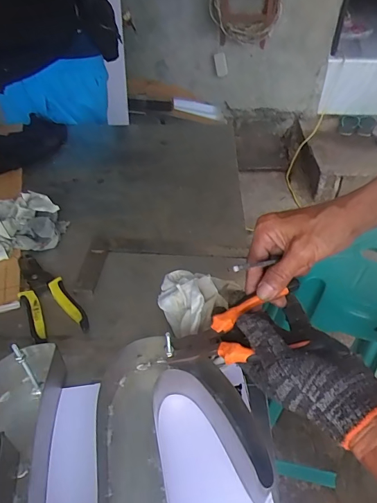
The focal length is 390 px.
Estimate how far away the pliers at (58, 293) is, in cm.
52.5
